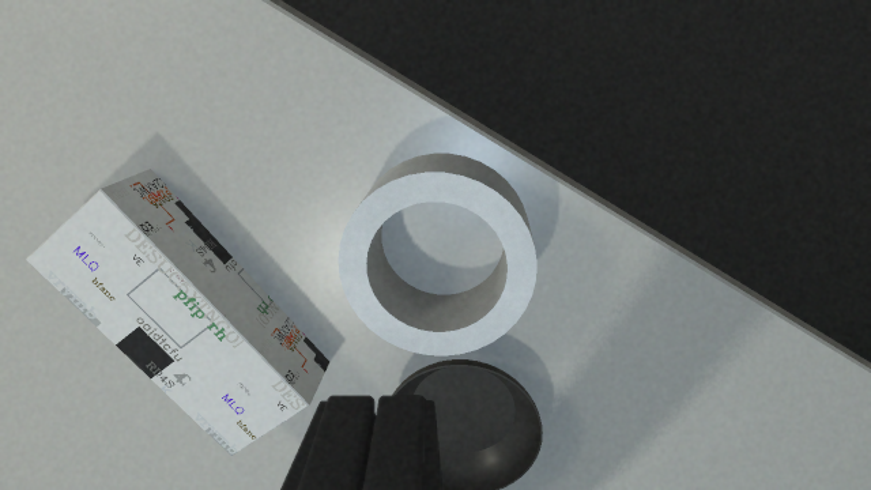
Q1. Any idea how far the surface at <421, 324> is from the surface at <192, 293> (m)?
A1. 0.130

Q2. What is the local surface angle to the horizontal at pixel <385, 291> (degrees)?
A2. 90

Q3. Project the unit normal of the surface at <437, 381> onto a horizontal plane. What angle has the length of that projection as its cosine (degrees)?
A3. 90

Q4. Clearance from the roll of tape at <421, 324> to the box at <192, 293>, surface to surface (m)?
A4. 0.063

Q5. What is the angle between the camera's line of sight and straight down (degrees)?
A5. 21

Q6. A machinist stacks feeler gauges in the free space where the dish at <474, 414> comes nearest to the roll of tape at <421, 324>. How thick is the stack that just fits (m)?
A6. 0.019

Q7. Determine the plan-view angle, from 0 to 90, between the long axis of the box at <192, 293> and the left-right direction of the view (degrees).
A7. 52

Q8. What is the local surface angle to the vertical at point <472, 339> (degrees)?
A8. 90

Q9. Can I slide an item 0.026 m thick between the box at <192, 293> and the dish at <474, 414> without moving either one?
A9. yes

